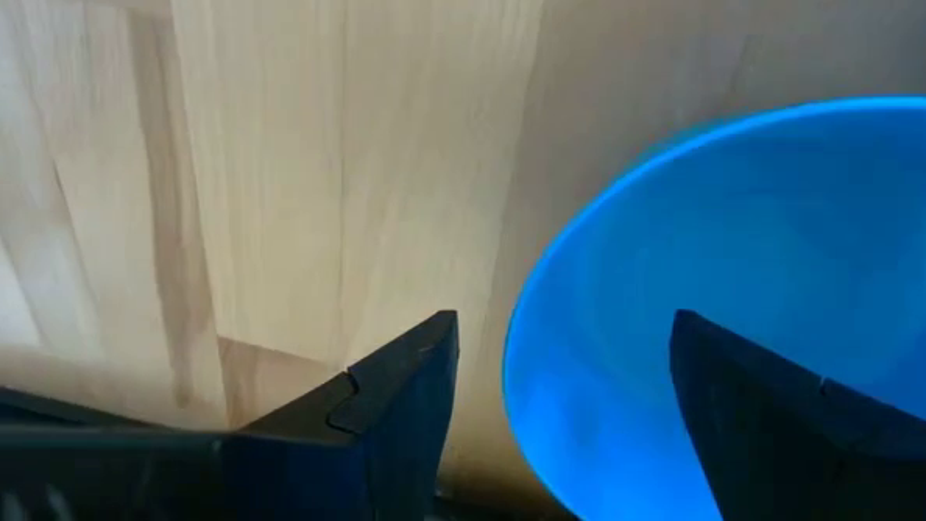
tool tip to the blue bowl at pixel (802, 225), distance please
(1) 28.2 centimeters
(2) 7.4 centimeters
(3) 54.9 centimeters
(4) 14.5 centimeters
(2) 7.4 centimeters
